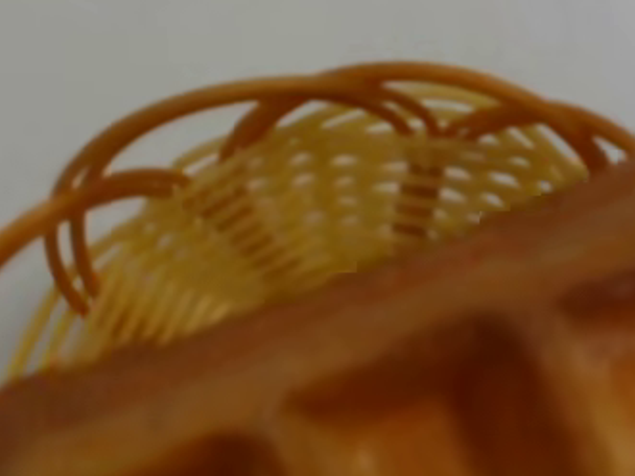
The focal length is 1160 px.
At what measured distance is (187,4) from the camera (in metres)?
0.212

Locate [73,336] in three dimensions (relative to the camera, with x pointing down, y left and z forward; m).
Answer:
(0.017, 0.043, 0.207)

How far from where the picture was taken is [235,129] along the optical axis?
207 millimetres

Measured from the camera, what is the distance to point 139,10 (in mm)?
212

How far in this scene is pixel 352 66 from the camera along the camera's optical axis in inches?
8.19

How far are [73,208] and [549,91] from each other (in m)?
0.087

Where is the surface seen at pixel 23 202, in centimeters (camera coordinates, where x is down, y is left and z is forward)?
(-0.6, 5.2, 21.0)

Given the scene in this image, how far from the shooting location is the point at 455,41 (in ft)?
0.684

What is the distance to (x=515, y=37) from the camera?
8.18 inches

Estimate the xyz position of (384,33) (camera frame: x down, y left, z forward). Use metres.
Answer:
(-0.037, -0.012, 0.209)

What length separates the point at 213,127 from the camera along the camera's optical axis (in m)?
0.209

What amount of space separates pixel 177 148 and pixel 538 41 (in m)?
0.067

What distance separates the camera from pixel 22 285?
0.208 metres

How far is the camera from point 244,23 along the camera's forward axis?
21.1 cm
